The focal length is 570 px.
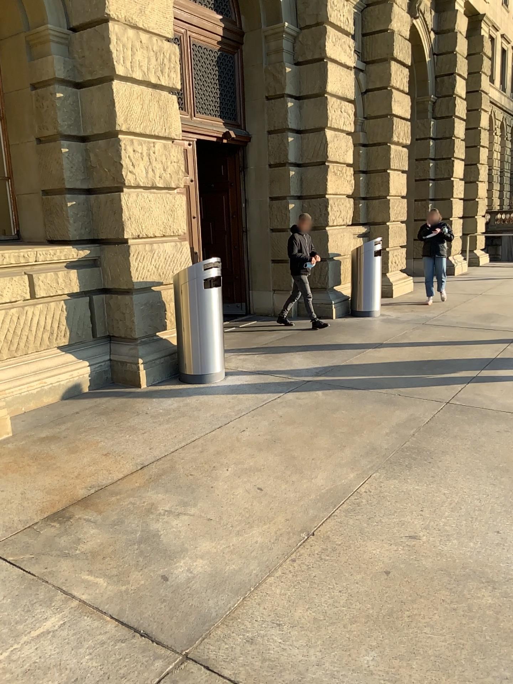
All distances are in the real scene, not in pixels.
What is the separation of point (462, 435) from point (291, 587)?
2.12 m

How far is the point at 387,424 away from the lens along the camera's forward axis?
449 centimetres

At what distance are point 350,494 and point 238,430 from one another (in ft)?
4.41

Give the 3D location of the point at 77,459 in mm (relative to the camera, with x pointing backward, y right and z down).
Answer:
(-4078, -1280, 900)

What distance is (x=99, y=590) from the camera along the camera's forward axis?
8.55ft

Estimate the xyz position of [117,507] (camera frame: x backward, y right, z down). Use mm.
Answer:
(-3361, -817, 1027)

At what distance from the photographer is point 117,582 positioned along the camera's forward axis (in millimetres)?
2664

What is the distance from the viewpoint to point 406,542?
291cm

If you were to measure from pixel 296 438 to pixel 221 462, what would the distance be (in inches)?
26.6

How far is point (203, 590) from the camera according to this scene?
260 centimetres

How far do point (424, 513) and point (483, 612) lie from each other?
0.79 m

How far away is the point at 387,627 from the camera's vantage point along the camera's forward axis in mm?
2338

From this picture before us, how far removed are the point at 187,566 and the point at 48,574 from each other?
0.66 meters

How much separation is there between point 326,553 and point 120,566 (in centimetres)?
102

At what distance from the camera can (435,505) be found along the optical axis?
3246 millimetres

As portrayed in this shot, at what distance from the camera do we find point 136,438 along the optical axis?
14.7 feet

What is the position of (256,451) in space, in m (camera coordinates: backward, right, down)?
(-4.10, 0.01, 0.85)

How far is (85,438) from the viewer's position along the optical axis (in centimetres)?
453
